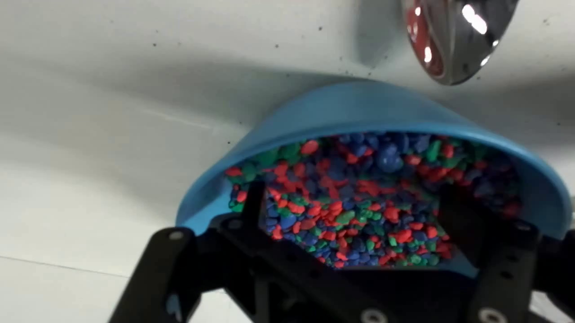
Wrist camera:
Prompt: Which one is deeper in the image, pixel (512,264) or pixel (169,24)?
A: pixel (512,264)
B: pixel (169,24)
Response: B

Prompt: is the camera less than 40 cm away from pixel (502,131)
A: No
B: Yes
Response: B

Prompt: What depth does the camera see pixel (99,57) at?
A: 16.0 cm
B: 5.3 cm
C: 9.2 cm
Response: A

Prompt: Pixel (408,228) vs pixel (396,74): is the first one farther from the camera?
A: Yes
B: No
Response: A

